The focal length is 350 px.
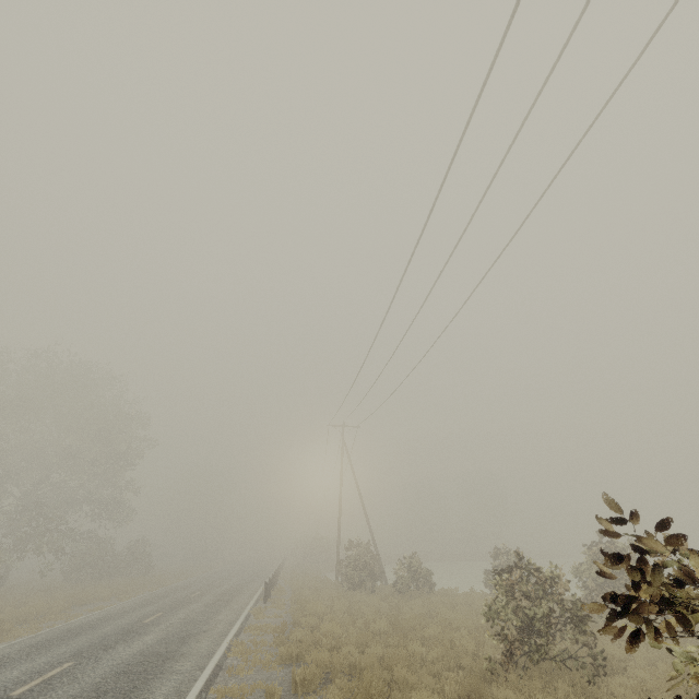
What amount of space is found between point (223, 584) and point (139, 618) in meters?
12.4

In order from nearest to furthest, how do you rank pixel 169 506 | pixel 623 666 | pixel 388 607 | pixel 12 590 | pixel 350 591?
pixel 623 666, pixel 388 607, pixel 350 591, pixel 12 590, pixel 169 506

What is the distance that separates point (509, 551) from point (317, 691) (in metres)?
13.6

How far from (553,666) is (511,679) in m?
1.65

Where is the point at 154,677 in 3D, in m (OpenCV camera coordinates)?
(-4.54, 7.64, 8.14)

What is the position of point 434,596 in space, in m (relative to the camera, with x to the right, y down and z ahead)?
(4.36, 12.74, 18.00)

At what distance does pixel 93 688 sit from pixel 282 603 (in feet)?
40.6

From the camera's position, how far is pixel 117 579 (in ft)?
98.0

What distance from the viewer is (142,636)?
11641mm

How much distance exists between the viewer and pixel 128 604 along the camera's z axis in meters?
18.5

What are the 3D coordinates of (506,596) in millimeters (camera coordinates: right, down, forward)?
(3878, 6121, 8648)

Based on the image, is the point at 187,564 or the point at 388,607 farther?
the point at 187,564

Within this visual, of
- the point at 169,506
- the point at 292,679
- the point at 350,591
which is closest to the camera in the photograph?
the point at 292,679

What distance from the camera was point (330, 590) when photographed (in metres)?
20.4

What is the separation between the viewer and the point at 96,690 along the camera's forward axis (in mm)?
7383

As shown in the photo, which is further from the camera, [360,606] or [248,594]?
[248,594]

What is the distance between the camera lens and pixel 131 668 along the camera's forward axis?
8.66m

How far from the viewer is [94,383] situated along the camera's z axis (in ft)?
105

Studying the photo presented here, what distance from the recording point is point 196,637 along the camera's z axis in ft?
38.0

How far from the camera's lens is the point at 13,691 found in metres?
7.37

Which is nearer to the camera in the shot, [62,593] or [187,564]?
[62,593]
